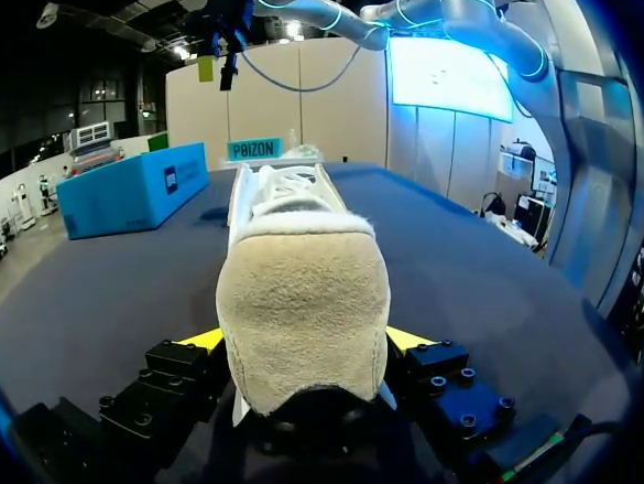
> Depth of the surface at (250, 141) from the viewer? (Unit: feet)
Its depth is about 5.3 ft.
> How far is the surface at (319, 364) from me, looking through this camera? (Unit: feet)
I'd estimate 0.2 ft.
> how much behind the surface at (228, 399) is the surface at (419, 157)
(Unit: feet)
6.6 ft, approximately.
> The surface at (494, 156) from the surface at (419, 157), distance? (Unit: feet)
I get 3.5 ft.
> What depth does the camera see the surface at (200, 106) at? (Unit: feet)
Maybe 6.5 ft.
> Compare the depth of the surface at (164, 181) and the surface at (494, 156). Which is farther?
Probably the surface at (494, 156).
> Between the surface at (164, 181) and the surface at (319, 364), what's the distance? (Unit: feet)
Approximately 1.5 ft.
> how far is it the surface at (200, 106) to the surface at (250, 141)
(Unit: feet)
Around 3.6 ft.
